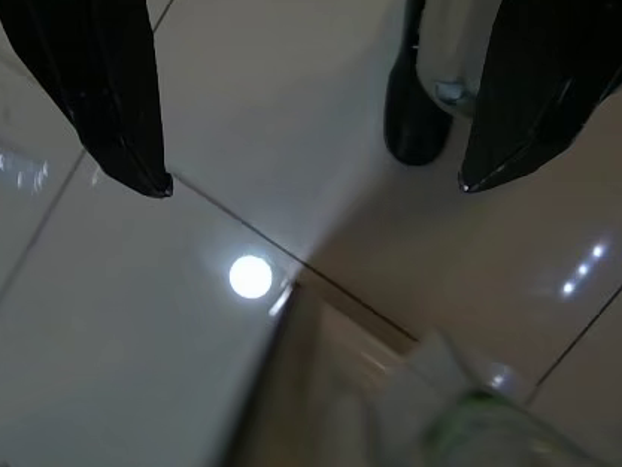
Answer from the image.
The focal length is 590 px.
Question: From where this photo was taken, how far away is pixel x=604, y=81 (millimeters)? Reply in plain English.
Answer: 81 mm from the camera.

Question: Between pixel x=355, y=464 and pixel x=42, y=76, how far is it (millimeters)? Reply in plain English.
Answer: 225 mm

Question: Pixel x=355, y=464 is it farther from camera than pixel x=42, y=76? True or false?
Answer: true

